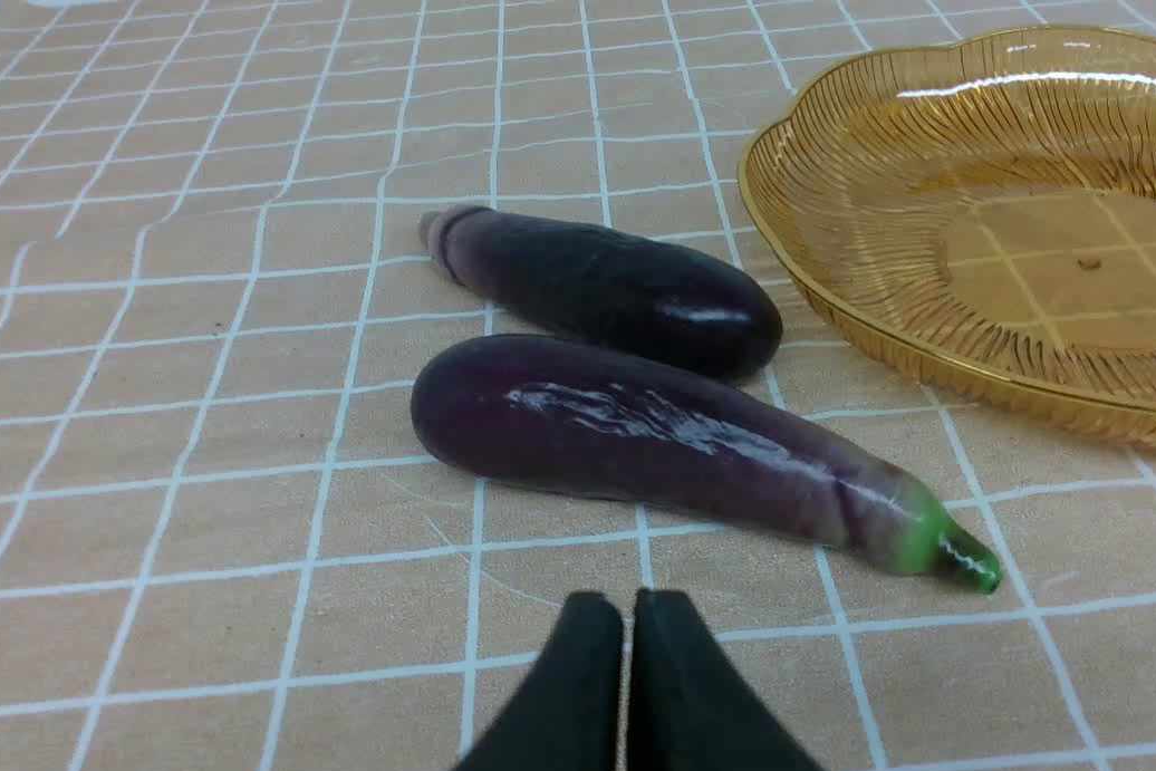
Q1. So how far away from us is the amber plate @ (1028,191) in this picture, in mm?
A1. 412

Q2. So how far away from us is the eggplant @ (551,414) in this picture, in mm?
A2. 278

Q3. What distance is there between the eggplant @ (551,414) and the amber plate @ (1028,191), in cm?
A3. 24.8

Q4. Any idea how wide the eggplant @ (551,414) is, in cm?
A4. 3.7

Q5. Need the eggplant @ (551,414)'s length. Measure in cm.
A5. 15.1

